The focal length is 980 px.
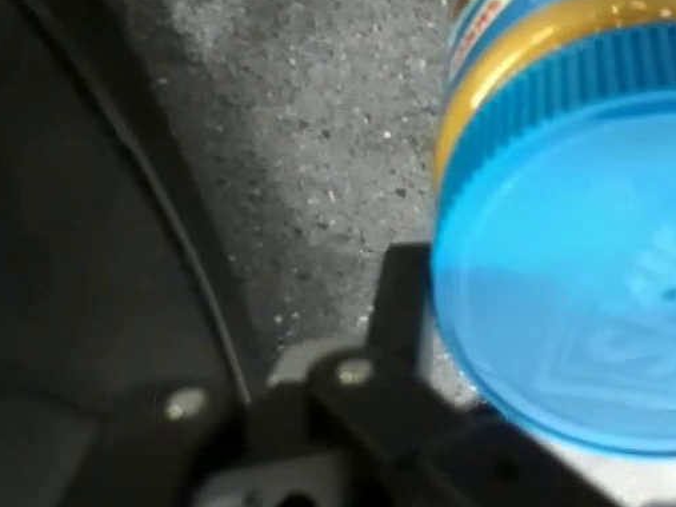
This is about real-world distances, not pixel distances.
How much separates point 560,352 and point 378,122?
5.64 inches

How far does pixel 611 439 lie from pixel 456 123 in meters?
0.057

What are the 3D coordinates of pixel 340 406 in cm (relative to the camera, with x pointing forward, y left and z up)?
(11.3, -0.1, -1.7)

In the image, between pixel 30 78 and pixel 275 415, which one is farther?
pixel 30 78

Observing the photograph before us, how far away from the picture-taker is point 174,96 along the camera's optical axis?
0.923ft

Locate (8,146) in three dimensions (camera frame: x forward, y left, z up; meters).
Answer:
(0.220, 0.069, 0.023)

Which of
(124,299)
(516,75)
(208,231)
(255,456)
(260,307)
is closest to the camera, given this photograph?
(255,456)

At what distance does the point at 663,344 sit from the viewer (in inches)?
5.68

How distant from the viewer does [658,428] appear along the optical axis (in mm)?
154

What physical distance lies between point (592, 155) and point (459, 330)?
0.035m

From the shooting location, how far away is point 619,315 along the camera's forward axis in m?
0.142

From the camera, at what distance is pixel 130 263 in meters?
0.254

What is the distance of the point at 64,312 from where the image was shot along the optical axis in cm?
23.4

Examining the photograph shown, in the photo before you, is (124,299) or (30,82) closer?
(30,82)

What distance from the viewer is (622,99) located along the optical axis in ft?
0.404

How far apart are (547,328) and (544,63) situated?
4.0cm

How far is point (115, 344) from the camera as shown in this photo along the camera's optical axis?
0.249 metres

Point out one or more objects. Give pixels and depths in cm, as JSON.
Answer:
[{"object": "round blue plastic lid", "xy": [670, 271], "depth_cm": 13.7}]
